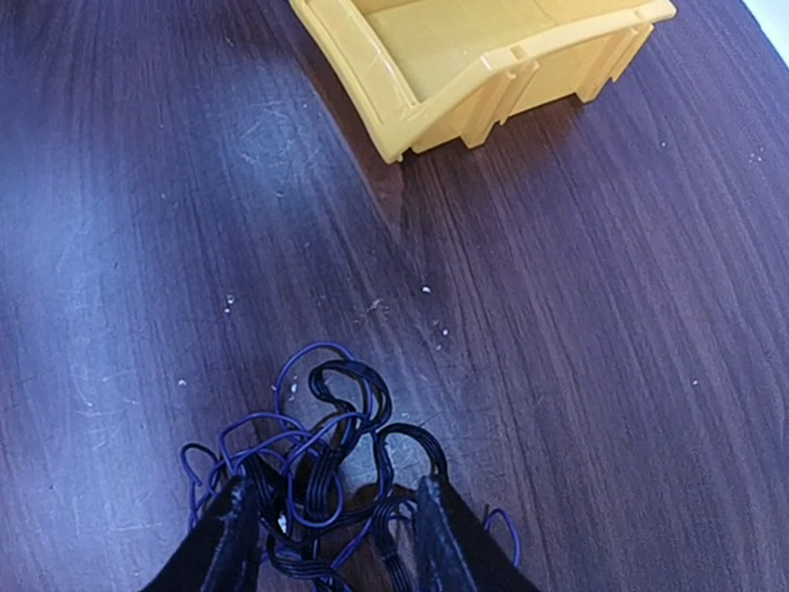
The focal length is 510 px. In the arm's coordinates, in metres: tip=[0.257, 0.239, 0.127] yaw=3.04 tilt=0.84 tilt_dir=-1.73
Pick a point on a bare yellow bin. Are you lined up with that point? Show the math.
Bare yellow bin: pixel (459, 12)
Spot straight below the gripper: (321, 473)
Gap right in the image ~ 0.090 m
Gap up in the image ~ 0.262 m
Image right, in the arm's axes = (cos(yaw), sin(yaw)) = (cos(3.04), sin(3.04)) = (-0.995, 0.101)
Image up, in the arm's axes = (-sin(yaw), cos(yaw)) = (-0.101, -0.995)
Move = gap right * image right + gap up * image up = 0.090 * (-0.995, 0.101) + 0.262 * (-0.101, -0.995) = (-0.116, -0.252) m
Goal = tip + move = (0.257, 0.239) + (-0.116, -0.252) = (0.141, -0.013) m
Length of the move = sqrt((-0.116)**2 + (-0.252)**2) = 0.277 m
Lined up (within 0.02 m)? 0.277 >= 0.02, so no
